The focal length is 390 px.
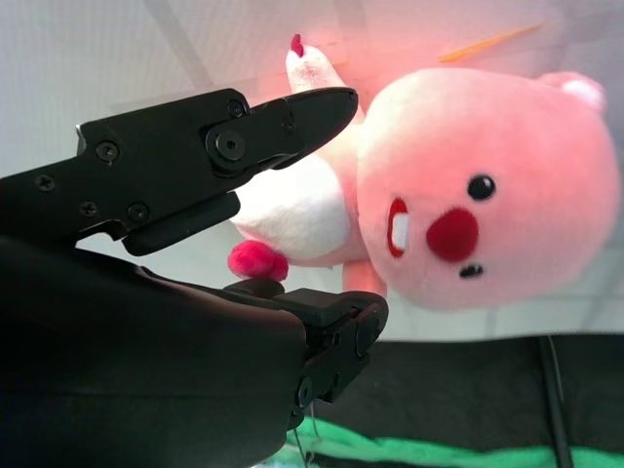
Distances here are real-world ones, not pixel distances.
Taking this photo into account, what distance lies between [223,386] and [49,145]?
26.6 cm

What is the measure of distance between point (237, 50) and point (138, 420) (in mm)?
180

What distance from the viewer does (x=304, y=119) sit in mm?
99

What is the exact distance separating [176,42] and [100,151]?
6.02 inches

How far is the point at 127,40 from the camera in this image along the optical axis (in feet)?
0.635

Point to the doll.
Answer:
[487, 185]

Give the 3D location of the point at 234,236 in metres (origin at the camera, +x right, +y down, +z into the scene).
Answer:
(-0.068, 0.000, 0.325)

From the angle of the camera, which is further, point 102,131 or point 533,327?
point 533,327

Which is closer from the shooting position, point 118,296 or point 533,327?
point 118,296

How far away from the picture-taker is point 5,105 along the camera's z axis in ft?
0.774

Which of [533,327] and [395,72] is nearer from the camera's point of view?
[395,72]

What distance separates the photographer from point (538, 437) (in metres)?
0.585

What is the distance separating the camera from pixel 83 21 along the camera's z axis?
0.188 metres

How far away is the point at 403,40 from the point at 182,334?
0.170 m

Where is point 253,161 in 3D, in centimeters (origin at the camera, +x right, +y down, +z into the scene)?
(-1.4, -1.7, 8.8)

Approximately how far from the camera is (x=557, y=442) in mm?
571

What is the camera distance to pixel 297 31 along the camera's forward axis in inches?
7.16

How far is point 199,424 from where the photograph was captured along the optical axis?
7.0 cm
